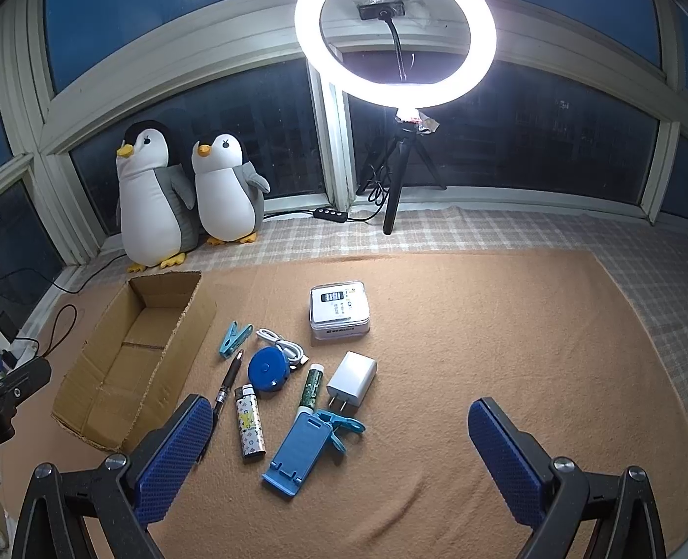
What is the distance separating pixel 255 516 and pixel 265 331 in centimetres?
22.2

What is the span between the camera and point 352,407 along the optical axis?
28.9 centimetres

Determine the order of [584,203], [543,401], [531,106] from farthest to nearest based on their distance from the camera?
1. [584,203]
2. [531,106]
3. [543,401]

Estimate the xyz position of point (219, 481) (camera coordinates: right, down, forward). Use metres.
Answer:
(-0.122, 0.195, 0.232)

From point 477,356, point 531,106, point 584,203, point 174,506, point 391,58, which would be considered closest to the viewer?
point 174,506

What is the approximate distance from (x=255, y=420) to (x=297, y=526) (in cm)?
11.7

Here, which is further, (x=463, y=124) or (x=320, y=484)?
(x=463, y=124)

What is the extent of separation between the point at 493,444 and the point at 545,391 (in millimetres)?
264

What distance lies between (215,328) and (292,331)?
0.115 metres

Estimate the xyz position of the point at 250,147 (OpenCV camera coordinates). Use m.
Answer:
(-0.188, -0.273, 0.561)

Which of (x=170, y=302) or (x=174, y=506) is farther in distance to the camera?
(x=170, y=302)

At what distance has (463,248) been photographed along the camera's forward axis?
47.5cm

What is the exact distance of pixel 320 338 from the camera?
1.174 feet

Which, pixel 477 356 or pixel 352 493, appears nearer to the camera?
pixel 352 493

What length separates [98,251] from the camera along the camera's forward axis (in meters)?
0.654

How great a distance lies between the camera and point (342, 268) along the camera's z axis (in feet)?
1.505

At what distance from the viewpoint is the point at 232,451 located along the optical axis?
25.7 centimetres

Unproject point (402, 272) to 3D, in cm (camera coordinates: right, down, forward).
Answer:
(8.5, -1.1, 43.9)

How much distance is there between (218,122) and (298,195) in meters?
0.236

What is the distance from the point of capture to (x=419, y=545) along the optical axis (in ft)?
0.574

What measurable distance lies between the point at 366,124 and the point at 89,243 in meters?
0.771

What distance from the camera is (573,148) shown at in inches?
19.91

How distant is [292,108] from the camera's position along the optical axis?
51.0cm
